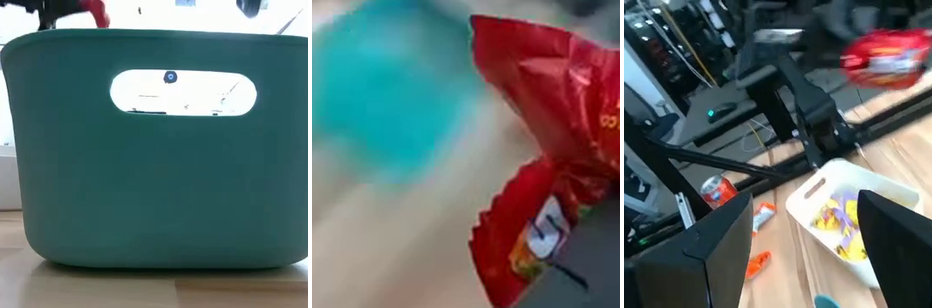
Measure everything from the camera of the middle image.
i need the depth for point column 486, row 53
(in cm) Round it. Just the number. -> 11
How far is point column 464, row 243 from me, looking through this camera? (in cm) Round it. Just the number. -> 53
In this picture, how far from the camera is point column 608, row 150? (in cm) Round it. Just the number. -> 10
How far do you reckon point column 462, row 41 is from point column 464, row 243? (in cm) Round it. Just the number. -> 23
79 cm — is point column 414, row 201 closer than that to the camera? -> Yes.
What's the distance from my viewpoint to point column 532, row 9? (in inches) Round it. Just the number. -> 34
